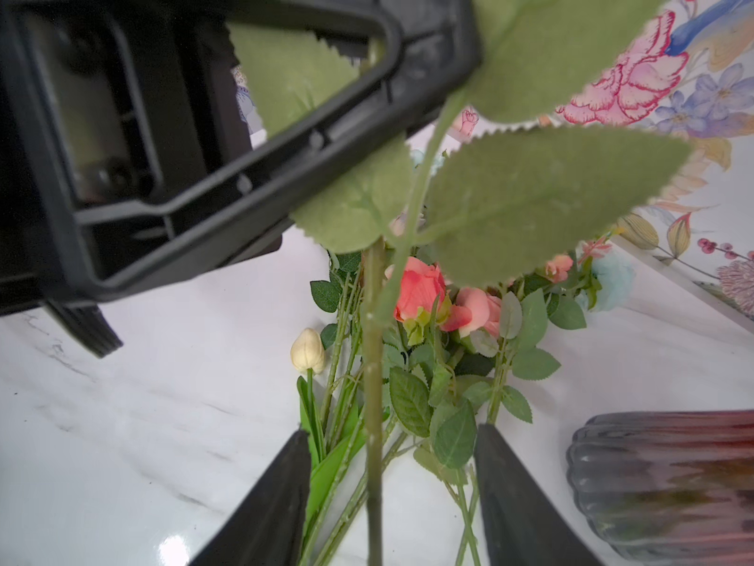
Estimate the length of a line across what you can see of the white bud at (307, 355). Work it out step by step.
Actual span ≈ 4.1 cm
Edges: (300, 333), (314, 373)
Apparent span = √((314 − 300)² + (373 − 333)²) = 42 px
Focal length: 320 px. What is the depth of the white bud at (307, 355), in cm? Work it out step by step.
Depth = focal length × actual span / apparent span = 320 × 4.1 / 42 = 31.2 cm
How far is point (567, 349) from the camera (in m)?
0.354
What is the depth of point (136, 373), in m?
0.339
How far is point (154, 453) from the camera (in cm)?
30.2
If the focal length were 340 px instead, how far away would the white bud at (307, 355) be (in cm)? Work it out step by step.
Depth = focal length × actual span / apparent span = 340 × 4.1 / 42 = 33.2 cm
